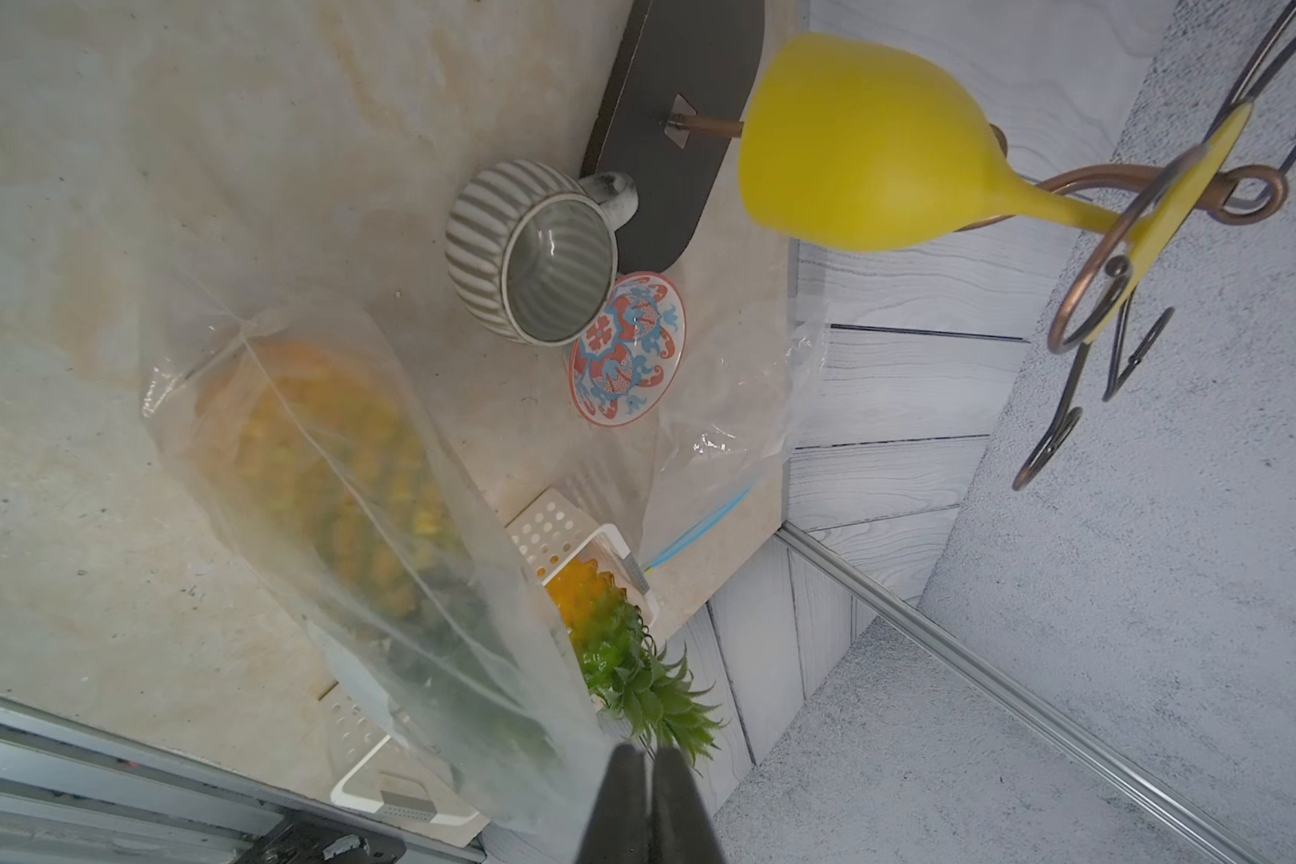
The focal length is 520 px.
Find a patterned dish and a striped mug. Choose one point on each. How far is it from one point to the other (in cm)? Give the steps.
Patterned dish: at (627, 350), depth: about 43.9 cm
Striped mug: at (514, 205), depth: about 28.7 cm
Difference in the image plane: about 7.5 cm
Depth difference = 43.9 - 28.7 = 15.2 cm
Total distance = sqrt(difference in the image plane^2 + depth difference^2) = sqrt(7.5^2 + 15.2^2) = 16.9 cm
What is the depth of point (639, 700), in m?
0.466
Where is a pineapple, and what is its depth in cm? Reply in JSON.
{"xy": [642, 686], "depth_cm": 46.9}
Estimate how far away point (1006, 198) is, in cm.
20.9
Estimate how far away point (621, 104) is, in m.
0.353
